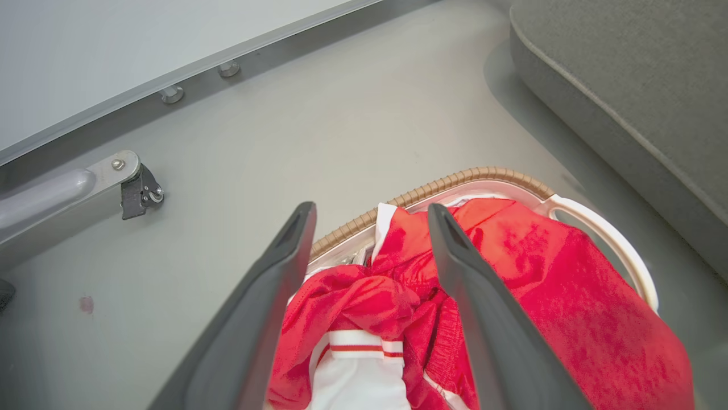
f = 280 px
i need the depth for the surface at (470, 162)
420 mm

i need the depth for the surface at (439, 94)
476 mm

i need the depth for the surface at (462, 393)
208 mm

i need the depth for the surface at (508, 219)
229 mm

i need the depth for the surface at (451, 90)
479 mm

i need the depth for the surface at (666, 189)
305 mm

